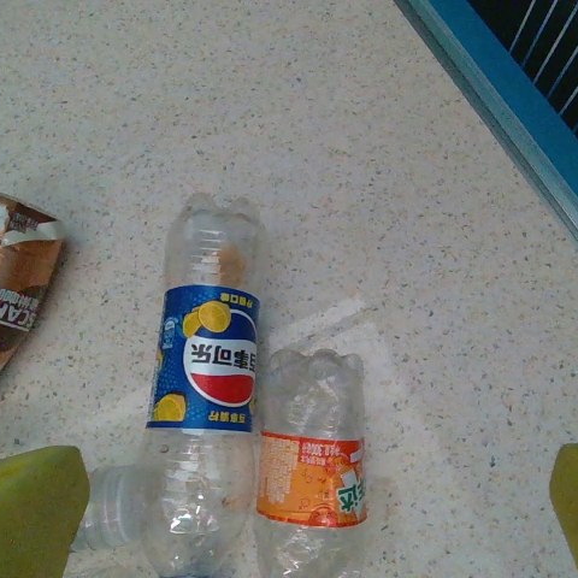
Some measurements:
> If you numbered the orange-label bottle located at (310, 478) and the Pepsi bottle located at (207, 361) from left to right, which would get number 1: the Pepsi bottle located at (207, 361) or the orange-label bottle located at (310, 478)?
the Pepsi bottle
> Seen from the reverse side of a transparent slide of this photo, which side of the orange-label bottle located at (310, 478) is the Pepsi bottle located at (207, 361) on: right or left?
right
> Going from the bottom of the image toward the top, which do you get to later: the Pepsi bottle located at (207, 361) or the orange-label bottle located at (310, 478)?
the Pepsi bottle
